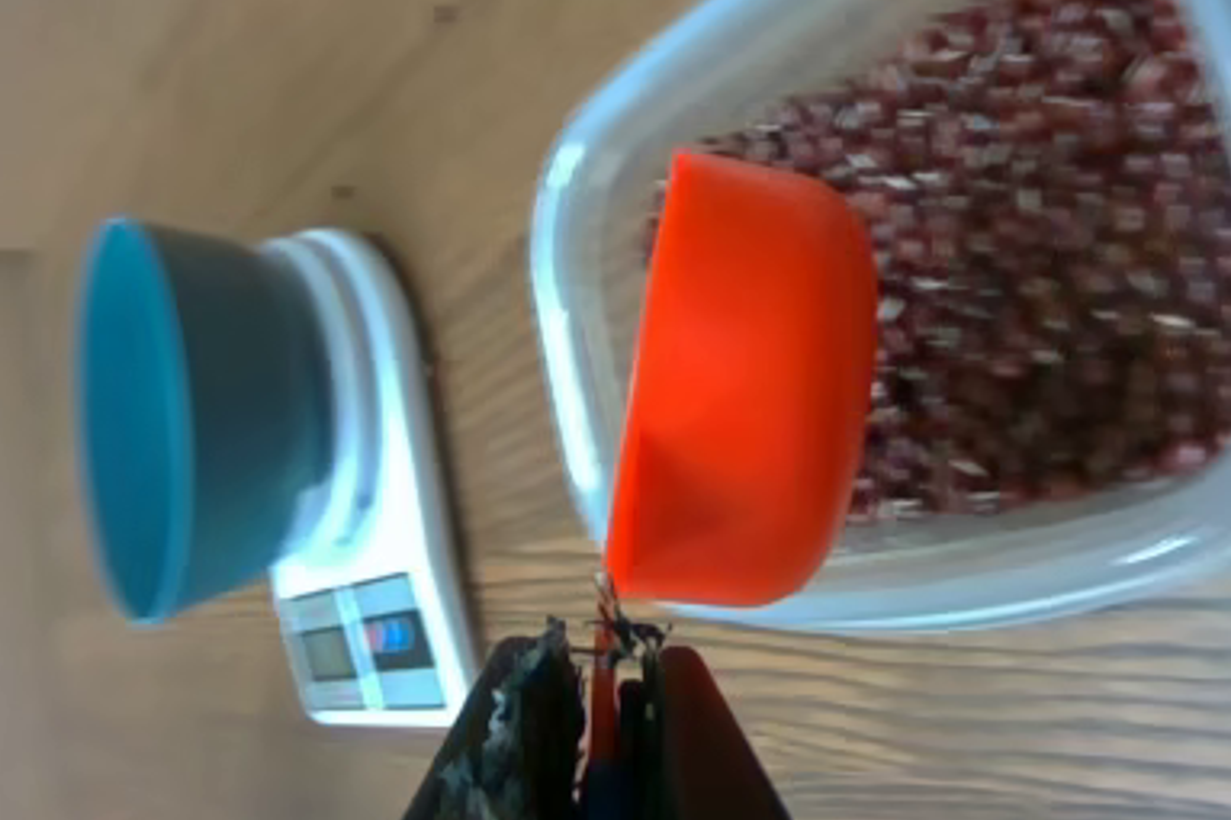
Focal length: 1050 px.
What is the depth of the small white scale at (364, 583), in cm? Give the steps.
True span ≈ 21.4 cm
Opposite edges: (304, 232), (391, 726)
Span in the image = sqrt((391 - 304)^2 + (726 - 232)^2) = 502 px
Depth = focal length * true span / span in the image = 1050 * 21.4 / 502 = 44.8 cm
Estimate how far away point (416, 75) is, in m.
0.442
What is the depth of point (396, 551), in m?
0.416
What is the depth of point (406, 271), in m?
0.450
